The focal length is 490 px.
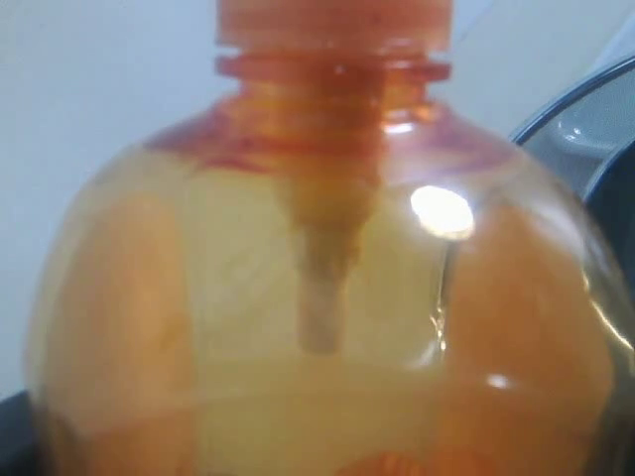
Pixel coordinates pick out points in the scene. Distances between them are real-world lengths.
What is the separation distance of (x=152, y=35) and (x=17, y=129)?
0.091 m

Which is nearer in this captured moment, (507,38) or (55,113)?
(55,113)

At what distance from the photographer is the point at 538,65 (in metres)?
0.386

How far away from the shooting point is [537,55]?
0.397 metres

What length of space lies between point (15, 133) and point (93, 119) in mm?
40

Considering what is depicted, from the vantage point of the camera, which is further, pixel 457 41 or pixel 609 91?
pixel 457 41

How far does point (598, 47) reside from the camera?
362mm

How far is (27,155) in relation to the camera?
0.893 feet

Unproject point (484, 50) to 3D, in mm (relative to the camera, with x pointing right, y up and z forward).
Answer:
(153, 151, 446)

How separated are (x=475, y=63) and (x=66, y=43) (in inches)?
12.95

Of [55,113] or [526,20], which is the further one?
[526,20]

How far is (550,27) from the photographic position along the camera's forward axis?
1.356 feet

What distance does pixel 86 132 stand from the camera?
283mm

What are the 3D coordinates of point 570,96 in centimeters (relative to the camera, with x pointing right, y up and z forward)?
(11.3, 5.3, 22.0)

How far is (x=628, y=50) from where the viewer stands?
343mm

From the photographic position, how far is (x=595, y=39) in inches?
14.57
